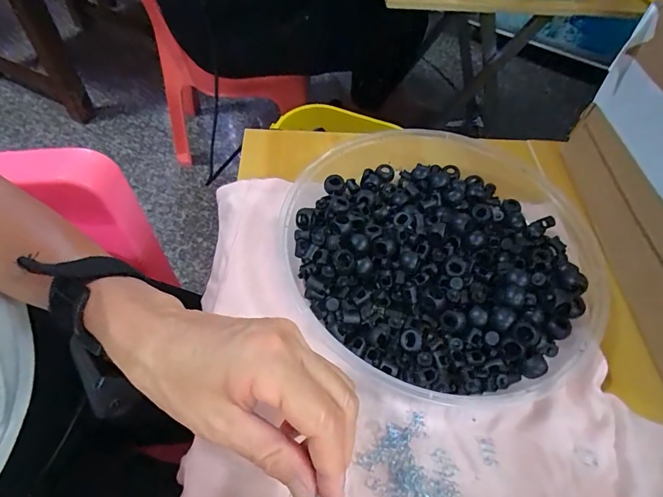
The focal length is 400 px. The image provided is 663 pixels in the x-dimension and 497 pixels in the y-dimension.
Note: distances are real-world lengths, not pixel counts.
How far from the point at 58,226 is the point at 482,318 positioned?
12.16 inches

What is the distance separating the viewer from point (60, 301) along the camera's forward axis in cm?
23.6

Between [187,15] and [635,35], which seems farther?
[187,15]

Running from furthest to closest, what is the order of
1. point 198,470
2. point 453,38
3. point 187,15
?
point 453,38 → point 187,15 → point 198,470

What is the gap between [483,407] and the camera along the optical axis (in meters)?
0.260

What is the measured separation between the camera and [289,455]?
0.186 m

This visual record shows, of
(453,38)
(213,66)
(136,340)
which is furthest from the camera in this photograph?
(453,38)

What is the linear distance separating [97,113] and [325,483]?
124.2cm

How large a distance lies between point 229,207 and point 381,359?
0.184m

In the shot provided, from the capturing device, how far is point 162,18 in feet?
2.291

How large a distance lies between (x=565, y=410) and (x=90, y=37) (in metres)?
1.627

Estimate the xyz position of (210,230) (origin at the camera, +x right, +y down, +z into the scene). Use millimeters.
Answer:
(-291, -45, 963)

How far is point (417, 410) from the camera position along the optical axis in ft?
0.835

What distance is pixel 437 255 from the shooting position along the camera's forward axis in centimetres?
30.4

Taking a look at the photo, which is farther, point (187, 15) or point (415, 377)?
point (187, 15)

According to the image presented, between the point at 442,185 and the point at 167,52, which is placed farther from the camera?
the point at 167,52

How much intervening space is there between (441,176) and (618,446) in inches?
9.12

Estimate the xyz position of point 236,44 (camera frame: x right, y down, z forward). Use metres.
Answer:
(-0.169, -0.362, 0.706)

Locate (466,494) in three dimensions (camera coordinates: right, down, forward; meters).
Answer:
(0.079, 0.144, 0.232)

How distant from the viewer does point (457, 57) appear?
57.18 inches

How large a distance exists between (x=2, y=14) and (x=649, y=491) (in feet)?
5.065

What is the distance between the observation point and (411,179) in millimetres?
366

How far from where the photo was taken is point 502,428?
0.254 m
